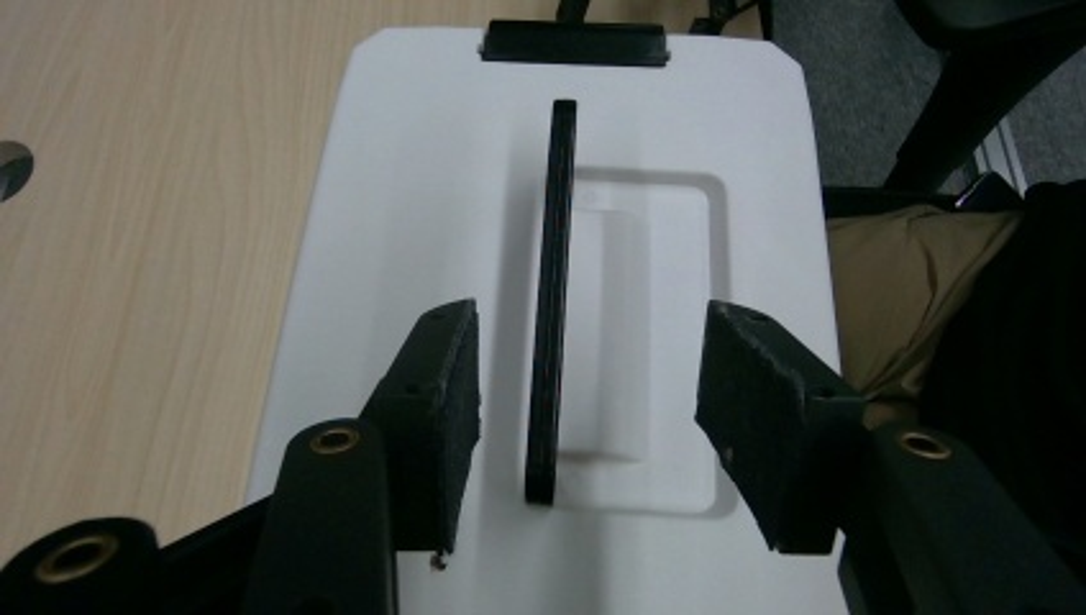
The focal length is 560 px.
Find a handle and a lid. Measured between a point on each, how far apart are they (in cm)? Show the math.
Handle: at (551, 295), depth ≈ 15.8 cm
Lid: at (423, 193), depth ≈ 19.4 cm
Offset across the image ≈ 5.7 cm
Depth offset = 19.4 - 15.8 = 3.6 cm
Distance = √(offset across the image² + depth offset²) = √(5.7² + 3.6²) = 6.7 cm
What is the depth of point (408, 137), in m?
0.201
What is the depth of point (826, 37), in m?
1.178
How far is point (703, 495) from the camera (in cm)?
16.0
